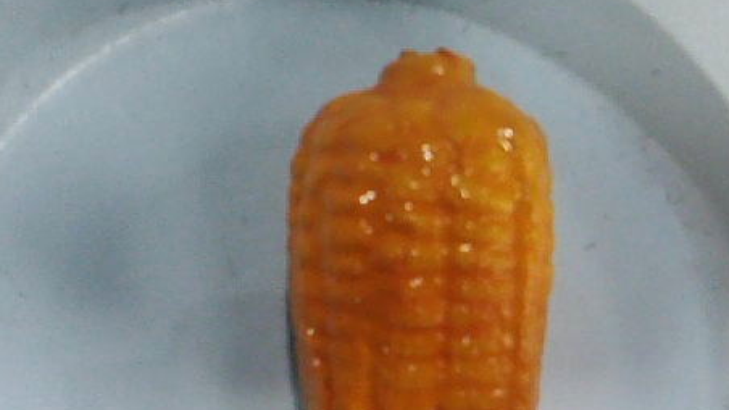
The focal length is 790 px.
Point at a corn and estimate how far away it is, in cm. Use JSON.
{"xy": [423, 215], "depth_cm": 11.1}
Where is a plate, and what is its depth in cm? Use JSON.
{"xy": [86, 167], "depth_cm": 15.4}
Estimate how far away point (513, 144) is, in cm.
11.6
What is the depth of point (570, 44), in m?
0.15
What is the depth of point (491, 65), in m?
0.15
